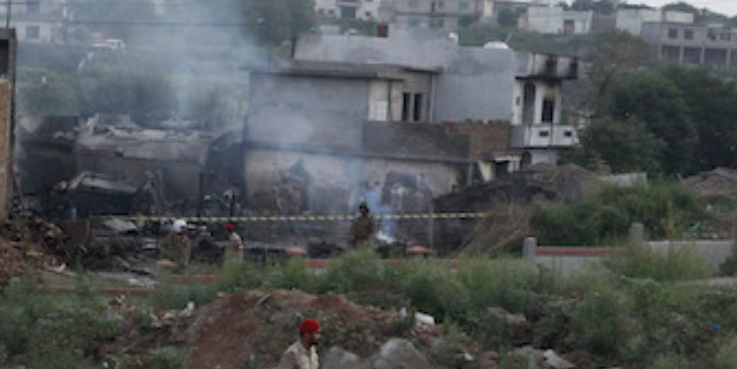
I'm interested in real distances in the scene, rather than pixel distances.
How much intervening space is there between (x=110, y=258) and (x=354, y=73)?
17127 millimetres

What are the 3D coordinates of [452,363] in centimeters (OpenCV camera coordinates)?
(89, 188, 1640)

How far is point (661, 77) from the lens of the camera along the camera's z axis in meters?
57.7

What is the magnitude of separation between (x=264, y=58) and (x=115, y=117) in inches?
689

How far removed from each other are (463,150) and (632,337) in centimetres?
2480

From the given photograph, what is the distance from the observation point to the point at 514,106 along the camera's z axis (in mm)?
49888

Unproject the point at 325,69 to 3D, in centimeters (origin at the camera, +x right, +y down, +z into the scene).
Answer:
(-119, -321, 4382)

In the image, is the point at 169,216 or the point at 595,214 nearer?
the point at 595,214

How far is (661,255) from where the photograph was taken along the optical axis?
69.4 ft

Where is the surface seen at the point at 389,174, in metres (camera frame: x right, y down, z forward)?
(0.55, -0.26, 40.96)

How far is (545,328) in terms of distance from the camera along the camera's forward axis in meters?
17.4

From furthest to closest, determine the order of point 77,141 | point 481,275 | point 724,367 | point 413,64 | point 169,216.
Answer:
point 413,64
point 77,141
point 169,216
point 481,275
point 724,367

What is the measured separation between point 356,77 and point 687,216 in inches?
667

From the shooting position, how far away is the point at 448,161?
4147cm

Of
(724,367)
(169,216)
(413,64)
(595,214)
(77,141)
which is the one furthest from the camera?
(413,64)

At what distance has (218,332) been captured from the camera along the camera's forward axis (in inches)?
675

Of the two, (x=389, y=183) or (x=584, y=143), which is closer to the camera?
(x=389, y=183)

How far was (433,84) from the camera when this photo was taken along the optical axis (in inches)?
1978

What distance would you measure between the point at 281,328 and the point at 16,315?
324 cm

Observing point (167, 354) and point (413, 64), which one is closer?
point (167, 354)

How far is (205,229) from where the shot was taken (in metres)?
31.5

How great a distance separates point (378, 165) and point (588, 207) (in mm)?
13835

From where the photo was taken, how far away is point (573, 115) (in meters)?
68.3
